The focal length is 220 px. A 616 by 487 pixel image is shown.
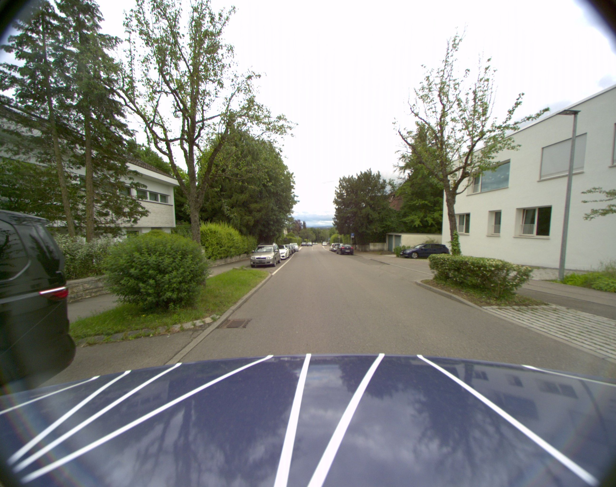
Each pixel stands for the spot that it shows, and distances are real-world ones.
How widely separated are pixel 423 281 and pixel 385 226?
885 inches

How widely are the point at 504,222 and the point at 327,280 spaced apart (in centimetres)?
1433

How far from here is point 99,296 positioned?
3742mm

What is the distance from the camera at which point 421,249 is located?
19594 millimetres

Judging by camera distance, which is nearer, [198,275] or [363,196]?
[198,275]

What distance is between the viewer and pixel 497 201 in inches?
614

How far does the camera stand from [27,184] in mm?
8407

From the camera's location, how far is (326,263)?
16.4 meters

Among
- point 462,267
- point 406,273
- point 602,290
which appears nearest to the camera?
point 462,267

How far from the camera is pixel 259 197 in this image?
2455cm

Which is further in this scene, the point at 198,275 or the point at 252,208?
the point at 252,208

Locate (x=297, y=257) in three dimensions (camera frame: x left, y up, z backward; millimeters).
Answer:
(1256, -1317, -23745)

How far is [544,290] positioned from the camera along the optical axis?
7.23 m

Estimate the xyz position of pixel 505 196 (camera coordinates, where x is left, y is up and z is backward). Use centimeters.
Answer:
(-1359, 340, -1501)

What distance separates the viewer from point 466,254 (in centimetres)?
1881

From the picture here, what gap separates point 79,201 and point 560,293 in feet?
56.8

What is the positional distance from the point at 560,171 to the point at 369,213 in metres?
23.0

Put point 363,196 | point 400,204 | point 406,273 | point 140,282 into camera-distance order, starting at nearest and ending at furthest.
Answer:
point 140,282 → point 406,273 → point 363,196 → point 400,204

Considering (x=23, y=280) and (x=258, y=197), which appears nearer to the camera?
(x=23, y=280)

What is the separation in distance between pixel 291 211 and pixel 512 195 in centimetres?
2077

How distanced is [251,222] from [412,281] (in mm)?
14597

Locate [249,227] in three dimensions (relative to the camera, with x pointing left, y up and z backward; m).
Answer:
(5.58, 1.73, -20.24)

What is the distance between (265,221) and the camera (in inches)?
859
